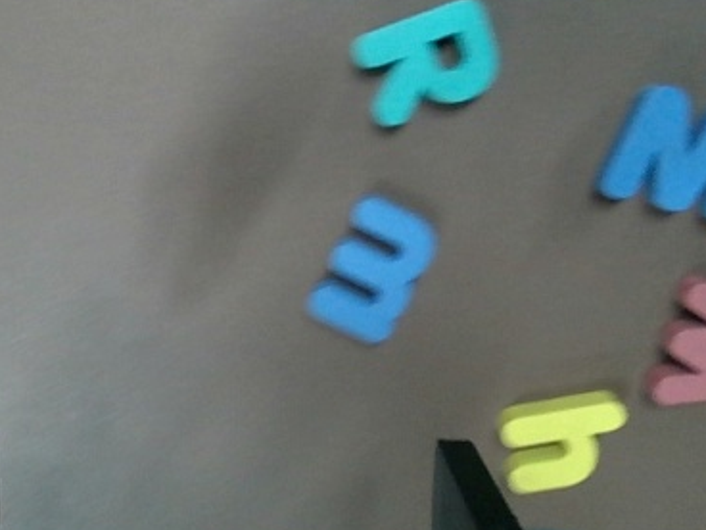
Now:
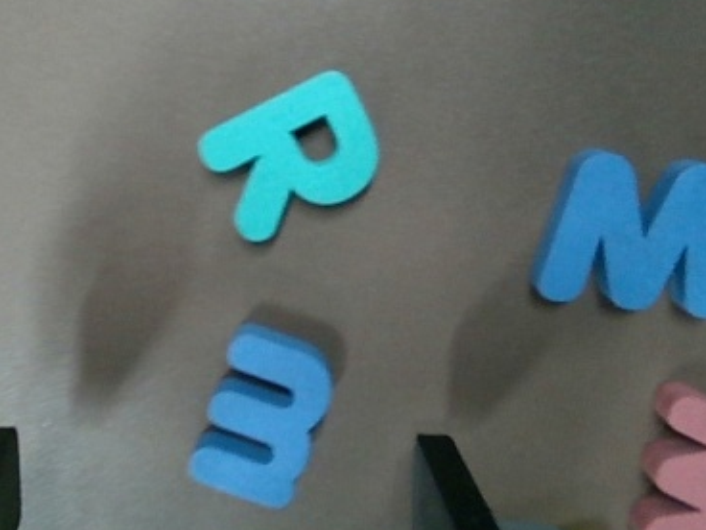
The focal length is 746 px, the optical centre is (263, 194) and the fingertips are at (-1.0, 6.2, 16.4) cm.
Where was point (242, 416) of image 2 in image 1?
[357, 266]
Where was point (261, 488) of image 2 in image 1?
[366, 325]
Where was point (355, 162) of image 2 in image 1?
[476, 72]
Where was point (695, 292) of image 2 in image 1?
out of view
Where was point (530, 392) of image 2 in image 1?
[583, 270]
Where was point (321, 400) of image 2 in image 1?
[423, 259]
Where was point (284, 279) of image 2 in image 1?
[406, 159]
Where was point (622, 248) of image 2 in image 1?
[669, 163]
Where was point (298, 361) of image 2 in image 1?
[408, 226]
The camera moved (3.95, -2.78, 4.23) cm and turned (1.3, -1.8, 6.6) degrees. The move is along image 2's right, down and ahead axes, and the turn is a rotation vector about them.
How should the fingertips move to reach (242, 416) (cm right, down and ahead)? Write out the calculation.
Match in image 1: (357, 266)
Lens distortion: small
Without the rotation = (357, 266) rotated by (-1.3, 1.8, -6.6) degrees = (390, 271)
Parallax in x = 390 − 242 = 148 px
Pixels from centre = 390 − 263 = 127 px
Depth = (focal length × move right − pixels from centre × move ahead) / parallax = (746 × 3.95 − 127 × 4.23) / 148 = (2946.7 − 537.21) / 148 = 2409.49 / 148 = 16.3 cm
Right of the camera = (x − centre x) × depth / focal length = (242 − 263) × 16.3 / 746 = -0.5 cm
Down from the camera = (y − centre y) × depth / focal length = (416 − 194) × 16.3 / 746 = 4.9 cm
Offset = (right, down, depth) − fingertips = (-0.5, 4.9, 16.3) − (-1.0, 6.2, 16.4) = (0.5, -1.3, -0.1) cm
Would closing now pinch that exact spot? maybe
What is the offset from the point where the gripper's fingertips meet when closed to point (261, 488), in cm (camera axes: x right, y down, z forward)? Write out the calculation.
Match in image 1: (366, 325)
Lens distortion: small
Without the rotation = (366, 325) rotated by (-1.3, 1.8, -6.6) degrees = (406, 329)
Parallax in y = 329 − 488 = -159 px
Pixels from centre = 329 − 194 = 135 px
Depth = (focal length × move down − pixels from centre × move ahead) / parallax = (746 × (-2.78) − 135 × 4.23) / (-159) = (-2073.88 − 571.05) / (-159) = -2644.93 / (-159) = 16.6 cm
Right of the camera = (x − centre x) × depth / focal length = (261 − 263) × 16.6 / 746 = 0.0 cm
Down from the camera = (y − centre y) × depth / focal length = (488 − 194) × 16.6 / 746 = 6.5 cm
Offset = (right, down, depth) − fingertips = (0.0, 6.5, 16.6) − (-1.0, 6.2, 16.4) = (1.0, 0.3, 0.2) cm
Would closing now pinch that exact spot? yes
